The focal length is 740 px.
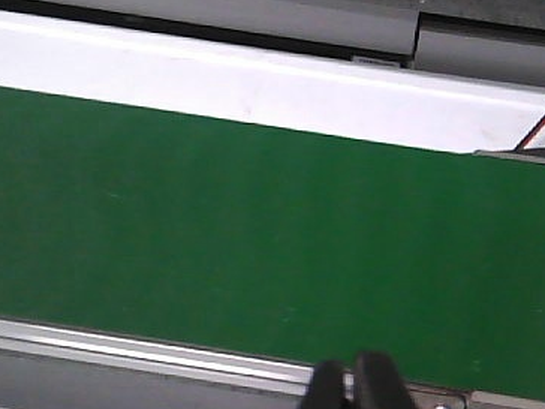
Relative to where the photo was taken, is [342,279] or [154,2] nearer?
[342,279]

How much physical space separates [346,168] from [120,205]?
4.44 inches

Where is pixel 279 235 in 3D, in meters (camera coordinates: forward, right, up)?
(0.343, 0.003, -0.015)

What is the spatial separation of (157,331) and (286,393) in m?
0.06

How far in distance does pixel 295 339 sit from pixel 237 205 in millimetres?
82

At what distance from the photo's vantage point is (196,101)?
1.749 feet

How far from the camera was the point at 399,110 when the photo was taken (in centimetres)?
52.8

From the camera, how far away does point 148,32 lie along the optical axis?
59.8 cm

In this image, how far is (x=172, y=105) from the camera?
52.9cm

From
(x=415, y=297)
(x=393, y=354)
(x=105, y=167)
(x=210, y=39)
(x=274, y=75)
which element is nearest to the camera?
(x=393, y=354)

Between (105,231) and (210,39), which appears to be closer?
(105,231)

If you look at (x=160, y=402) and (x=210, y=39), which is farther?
(x=210, y=39)

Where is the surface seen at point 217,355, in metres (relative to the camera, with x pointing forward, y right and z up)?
(0.297, -0.022, -0.060)

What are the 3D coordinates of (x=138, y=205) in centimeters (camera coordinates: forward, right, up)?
(35.6, -6.3, -0.1)

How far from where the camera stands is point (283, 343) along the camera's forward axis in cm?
29.9

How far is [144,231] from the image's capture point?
0.34 meters

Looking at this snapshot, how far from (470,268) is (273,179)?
108mm

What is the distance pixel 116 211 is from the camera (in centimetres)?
35.3

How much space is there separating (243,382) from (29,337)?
0.288 feet

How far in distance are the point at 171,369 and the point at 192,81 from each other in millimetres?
292

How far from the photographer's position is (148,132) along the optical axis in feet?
1.30

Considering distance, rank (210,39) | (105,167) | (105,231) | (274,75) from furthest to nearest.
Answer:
(210,39)
(274,75)
(105,167)
(105,231)

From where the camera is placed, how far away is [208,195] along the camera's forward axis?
0.36 m
